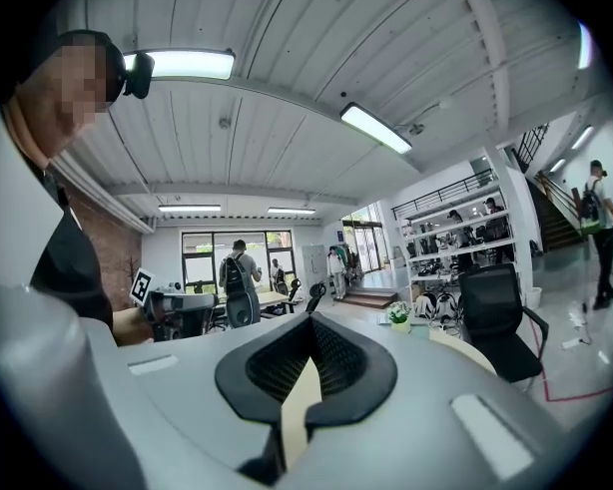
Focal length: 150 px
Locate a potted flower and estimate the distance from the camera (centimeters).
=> <398, 314>, 73 centimeters
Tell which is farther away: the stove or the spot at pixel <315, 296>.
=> not visible
